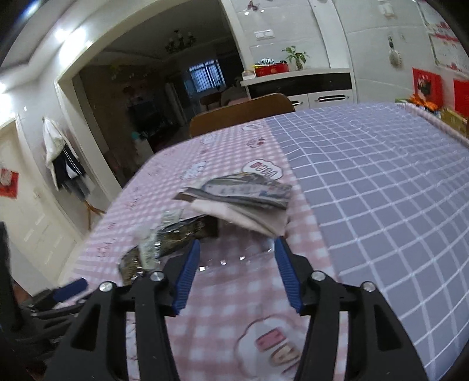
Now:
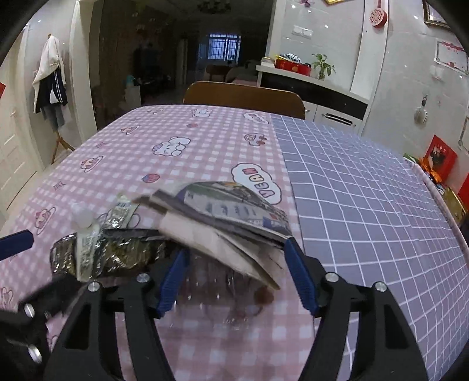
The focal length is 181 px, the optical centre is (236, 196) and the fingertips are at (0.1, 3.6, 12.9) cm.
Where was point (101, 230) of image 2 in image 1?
[157, 232]
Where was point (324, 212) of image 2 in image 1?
[318, 170]
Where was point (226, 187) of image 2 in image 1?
[238, 176]
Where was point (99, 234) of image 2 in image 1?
[156, 236]
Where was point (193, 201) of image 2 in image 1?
[212, 189]
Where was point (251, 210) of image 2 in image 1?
[252, 187]
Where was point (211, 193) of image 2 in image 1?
[224, 182]
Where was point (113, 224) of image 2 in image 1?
[165, 226]
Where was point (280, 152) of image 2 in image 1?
[276, 144]
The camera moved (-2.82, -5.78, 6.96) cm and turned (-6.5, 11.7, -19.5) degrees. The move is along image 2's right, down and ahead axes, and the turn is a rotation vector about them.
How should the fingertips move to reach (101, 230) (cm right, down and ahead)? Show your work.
Same point in image 1: (157, 232)
Lens distortion: too large to triangulate
Estimated depth ≈ 15.7 cm
Right of the camera ≈ -15.0 cm
Down from the camera ≈ 3.7 cm
From the fingertips = (right, down, depth) - fingertips = (-15.0, 3.7, 15.7) - (0.1, 3.6, 12.9) = (-15.1, 0.1, 2.8) cm
Between the fingers? no
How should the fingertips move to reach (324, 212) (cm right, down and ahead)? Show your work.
Same point in image 1: (318, 170)
Lens distortion: small
Without the rotation = (318, 170) rotated by (6.5, -11.7, 19.5) degrees = (285, 173)
Shift in x = 285 - 324 = -39 px
Pixels from centre = 285 - 236 = 49 px
Depth = (focal length · move right - pixels from centre · move ahead) / shift = (181 · (-2.82) - 49 · 6.96) / (-39) = (-510.42 - 341.04) / (-39) = -851.46 / (-39) = 21.8 cm
Right of the camera ≈ 11.6 cm
Down from the camera ≈ 2.2 cm
From the fingertips = (right, down, depth) - fingertips = (11.6, 2.2, 21.8) - (0.1, 3.6, 12.9) = (11.5, -1.4, 8.9) cm
Between the fingers? no
